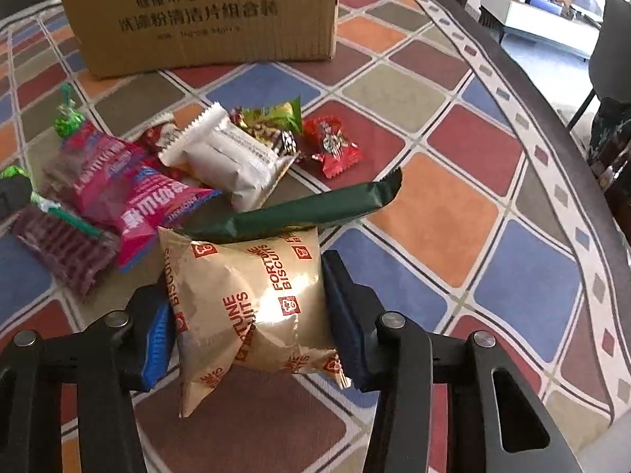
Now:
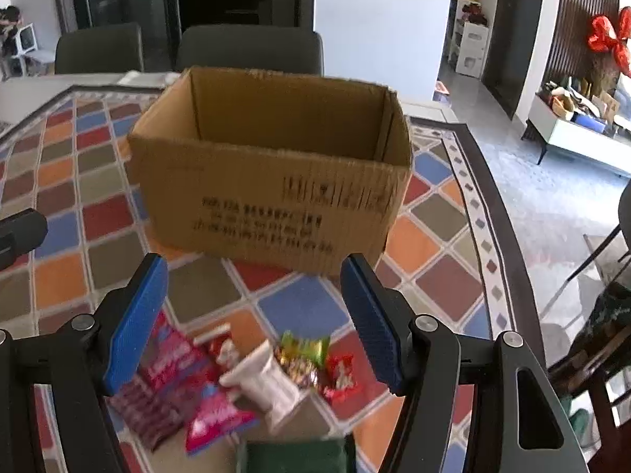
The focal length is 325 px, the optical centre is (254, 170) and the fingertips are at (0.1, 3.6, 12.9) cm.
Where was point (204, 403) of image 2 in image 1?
[138, 186]
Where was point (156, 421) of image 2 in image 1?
[86, 252]
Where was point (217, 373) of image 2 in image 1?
[158, 159]
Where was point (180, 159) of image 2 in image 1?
out of view
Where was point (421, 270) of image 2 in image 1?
[392, 50]
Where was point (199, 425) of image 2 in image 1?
[134, 218]
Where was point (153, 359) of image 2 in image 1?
[79, 173]
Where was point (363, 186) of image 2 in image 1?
out of view
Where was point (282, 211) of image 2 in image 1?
out of view
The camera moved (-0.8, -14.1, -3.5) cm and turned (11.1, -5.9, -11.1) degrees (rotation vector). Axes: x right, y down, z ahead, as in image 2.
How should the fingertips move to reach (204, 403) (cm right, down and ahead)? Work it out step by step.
Same point in image 1: (138, 186)
Lens distortion: too large to triangulate
Estimated depth ~ 19.0 cm
Right of the camera ~ -3.6 cm
Down from the camera ~ 16.9 cm
Offset = (right, down, depth) - fingertips = (-3.6, 16.9, 19.0) - (0.1, 3.6, 12.9) = (-3.7, 13.3, 6.1) cm
If I closed now, would that point be between the fingertips? no
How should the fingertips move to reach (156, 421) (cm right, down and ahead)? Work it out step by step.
Same point in image 1: (86, 252)
Lens distortion: too large to triangulate
Estimated depth ~ 19.2 cm
Right of the camera ~ -7.7 cm
Down from the camera ~ 19.9 cm
Offset = (right, down, depth) - fingertips = (-7.7, 19.9, 19.2) - (0.1, 3.6, 12.9) = (-7.8, 16.3, 6.3) cm
If I closed now, would that point be between the fingertips? no
